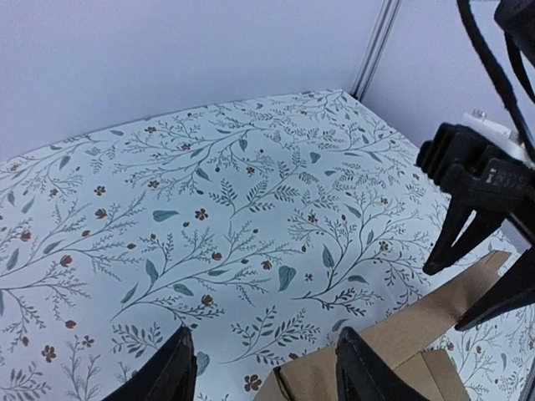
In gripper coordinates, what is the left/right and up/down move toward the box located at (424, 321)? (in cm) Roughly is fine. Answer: Right: 10 cm, then down: 4 cm
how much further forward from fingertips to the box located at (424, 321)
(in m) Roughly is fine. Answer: 0.04 m
